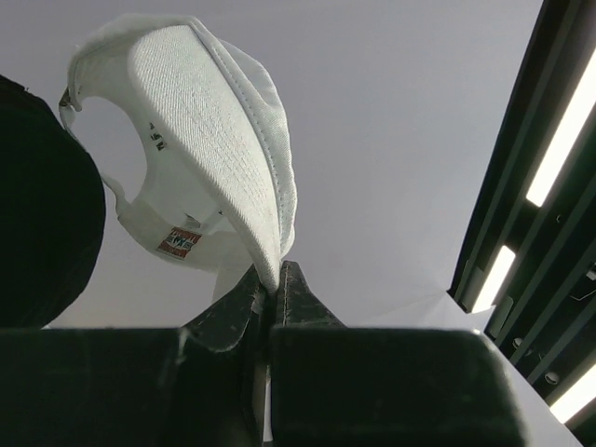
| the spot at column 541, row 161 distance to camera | 202 centimeters |
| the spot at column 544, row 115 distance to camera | 193 centimeters |
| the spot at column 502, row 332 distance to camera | 272 centimeters |
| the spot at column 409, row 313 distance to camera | 108 centimeters |
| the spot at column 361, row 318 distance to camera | 105 centimeters |
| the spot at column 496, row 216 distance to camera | 245 centimeters |
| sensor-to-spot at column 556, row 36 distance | 176 centimeters |
